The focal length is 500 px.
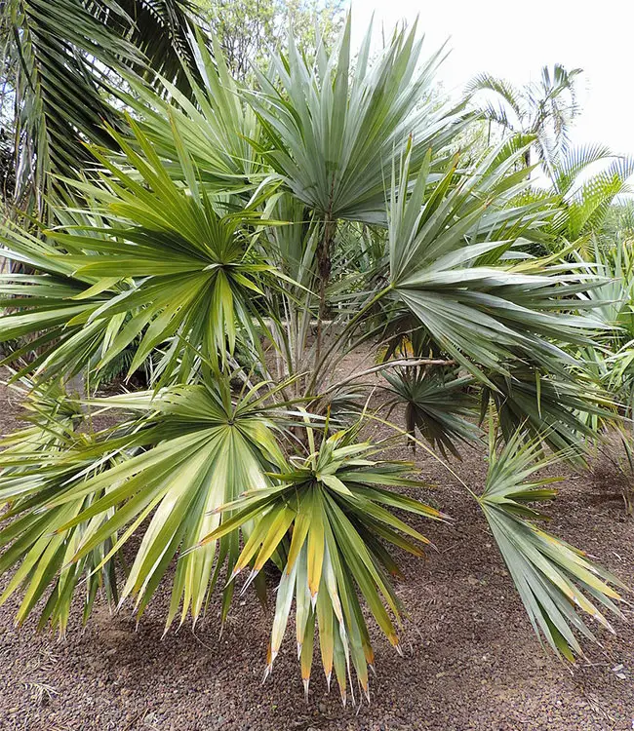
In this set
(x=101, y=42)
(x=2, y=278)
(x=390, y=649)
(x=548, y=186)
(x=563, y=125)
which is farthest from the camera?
(x=563, y=125)

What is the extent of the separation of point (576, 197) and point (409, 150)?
341 centimetres

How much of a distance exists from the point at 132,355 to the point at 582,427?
3761mm

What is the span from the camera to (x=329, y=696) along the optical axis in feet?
5.16

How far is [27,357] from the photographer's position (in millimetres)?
4496

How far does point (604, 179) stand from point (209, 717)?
4.55 metres

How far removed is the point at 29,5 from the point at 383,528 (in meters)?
2.92

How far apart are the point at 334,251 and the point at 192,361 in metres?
0.87

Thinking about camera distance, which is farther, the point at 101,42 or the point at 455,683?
the point at 101,42

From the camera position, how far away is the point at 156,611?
1.96m

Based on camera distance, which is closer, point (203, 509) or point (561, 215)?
point (203, 509)

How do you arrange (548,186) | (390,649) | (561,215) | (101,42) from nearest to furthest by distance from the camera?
(390,649), (101,42), (561,215), (548,186)

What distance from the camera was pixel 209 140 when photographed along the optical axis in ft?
5.88

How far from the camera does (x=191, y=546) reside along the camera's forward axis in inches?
49.1

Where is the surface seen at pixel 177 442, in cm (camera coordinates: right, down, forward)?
(-40, 22, 144)

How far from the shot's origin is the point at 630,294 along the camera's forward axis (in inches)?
94.1

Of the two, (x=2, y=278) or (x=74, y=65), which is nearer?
(x=2, y=278)

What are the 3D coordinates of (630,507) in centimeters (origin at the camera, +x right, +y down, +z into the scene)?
(178, 80, 284)

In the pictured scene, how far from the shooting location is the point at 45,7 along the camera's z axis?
239cm

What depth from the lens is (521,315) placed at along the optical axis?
4.91ft

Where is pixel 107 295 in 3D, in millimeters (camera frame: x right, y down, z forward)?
(-729, -243, 1744)

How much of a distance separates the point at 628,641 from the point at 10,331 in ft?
7.82

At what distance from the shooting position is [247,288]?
67.9 inches
